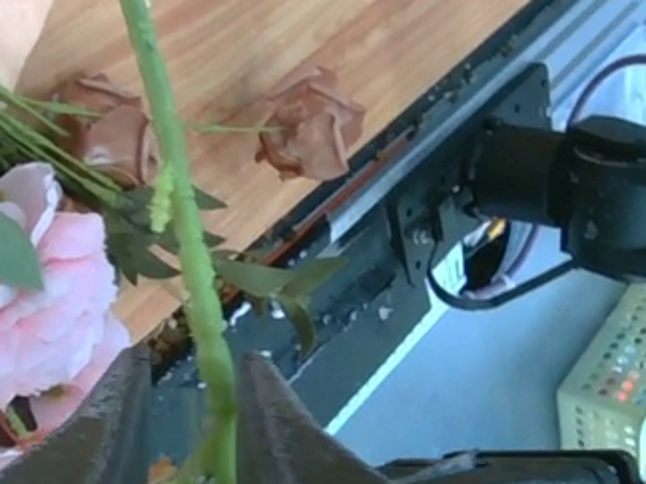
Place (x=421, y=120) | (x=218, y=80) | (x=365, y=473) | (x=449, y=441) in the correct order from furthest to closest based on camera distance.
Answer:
1. (x=449, y=441)
2. (x=421, y=120)
3. (x=218, y=80)
4. (x=365, y=473)

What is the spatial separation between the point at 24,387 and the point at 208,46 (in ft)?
0.680

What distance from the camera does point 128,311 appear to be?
38.5cm

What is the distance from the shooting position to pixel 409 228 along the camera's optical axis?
0.558 m

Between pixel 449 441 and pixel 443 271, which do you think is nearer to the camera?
pixel 443 271

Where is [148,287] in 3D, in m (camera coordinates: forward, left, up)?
(0.390, 0.081, -0.021)

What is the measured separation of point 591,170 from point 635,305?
1.388 ft

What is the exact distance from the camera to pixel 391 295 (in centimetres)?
56.0

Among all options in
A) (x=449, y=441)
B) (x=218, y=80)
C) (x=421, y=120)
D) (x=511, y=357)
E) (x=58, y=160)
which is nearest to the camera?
(x=58, y=160)

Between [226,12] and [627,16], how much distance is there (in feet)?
1.612

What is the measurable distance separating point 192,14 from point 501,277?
1.183 ft

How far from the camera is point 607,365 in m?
0.840

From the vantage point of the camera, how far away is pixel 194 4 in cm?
38.2

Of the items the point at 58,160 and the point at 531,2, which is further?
the point at 531,2

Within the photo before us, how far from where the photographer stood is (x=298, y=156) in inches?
15.40

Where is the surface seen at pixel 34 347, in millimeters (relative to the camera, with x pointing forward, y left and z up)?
(232, 81, -30)

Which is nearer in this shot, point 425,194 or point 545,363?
point 425,194

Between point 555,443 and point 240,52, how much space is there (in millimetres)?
586

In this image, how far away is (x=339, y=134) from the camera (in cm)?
39.1

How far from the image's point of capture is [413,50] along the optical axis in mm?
530

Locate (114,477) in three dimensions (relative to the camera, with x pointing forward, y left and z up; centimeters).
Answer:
(9.4, 2.3, -2.6)

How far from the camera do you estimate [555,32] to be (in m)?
0.674

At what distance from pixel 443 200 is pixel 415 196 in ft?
0.108
